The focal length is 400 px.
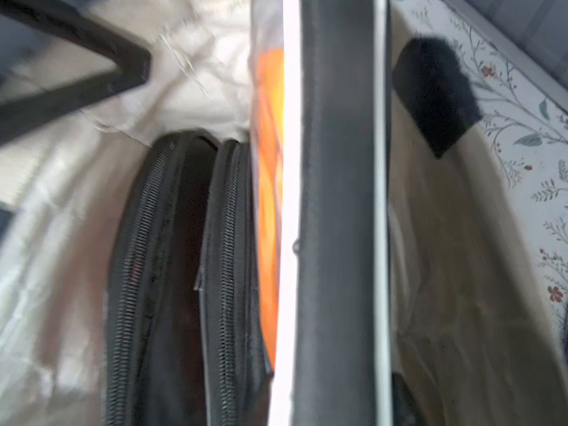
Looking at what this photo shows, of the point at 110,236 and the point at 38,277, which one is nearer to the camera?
the point at 38,277

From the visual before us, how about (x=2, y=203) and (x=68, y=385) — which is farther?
(x=68, y=385)

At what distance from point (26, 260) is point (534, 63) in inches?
20.43

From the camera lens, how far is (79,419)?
0.802 feet

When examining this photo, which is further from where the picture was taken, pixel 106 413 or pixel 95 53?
pixel 106 413

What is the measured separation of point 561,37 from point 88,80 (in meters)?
0.50

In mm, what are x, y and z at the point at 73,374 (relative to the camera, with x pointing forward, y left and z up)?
(245, 109, -78)

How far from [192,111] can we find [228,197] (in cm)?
4.7

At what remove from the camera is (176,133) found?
244 millimetres

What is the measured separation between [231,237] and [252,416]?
0.15m

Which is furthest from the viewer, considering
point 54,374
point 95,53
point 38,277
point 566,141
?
point 566,141

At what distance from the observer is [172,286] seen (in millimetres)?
230

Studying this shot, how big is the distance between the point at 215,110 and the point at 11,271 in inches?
4.41

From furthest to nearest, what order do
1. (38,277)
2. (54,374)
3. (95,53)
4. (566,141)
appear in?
(566,141) → (54,374) → (38,277) → (95,53)

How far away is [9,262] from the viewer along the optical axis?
19.2 cm

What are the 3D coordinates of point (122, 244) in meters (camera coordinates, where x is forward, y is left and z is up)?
(0.232, 0.083, -0.014)

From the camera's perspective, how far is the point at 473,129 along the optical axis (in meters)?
0.13

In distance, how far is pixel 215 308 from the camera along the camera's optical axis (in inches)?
8.54

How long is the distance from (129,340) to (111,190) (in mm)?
71

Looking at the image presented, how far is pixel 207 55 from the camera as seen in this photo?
19.1 centimetres

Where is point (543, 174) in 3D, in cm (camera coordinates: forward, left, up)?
(39.8, -27.8, 3.8)

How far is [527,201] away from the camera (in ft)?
1.28

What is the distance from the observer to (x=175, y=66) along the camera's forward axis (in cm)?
18.9
